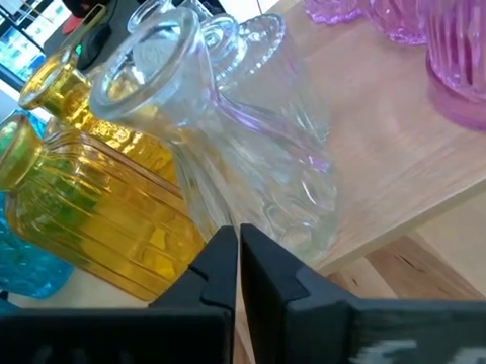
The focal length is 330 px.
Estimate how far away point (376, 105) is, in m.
0.175
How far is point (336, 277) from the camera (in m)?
0.283
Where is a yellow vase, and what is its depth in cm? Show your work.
Position in the image: (95, 208)
Endpoints: (60, 256), (116, 152)
Size in the image = sqrt((116 - 60)^2 + (256 - 152)^2) = 118 px
Actual size: about 5.4 cm
Depth = focal length * actual size / size in the image = 330 * 5.4 / 118 = 15.1 cm
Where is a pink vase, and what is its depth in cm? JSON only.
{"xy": [474, 26], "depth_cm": 11.1}
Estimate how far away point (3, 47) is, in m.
2.698
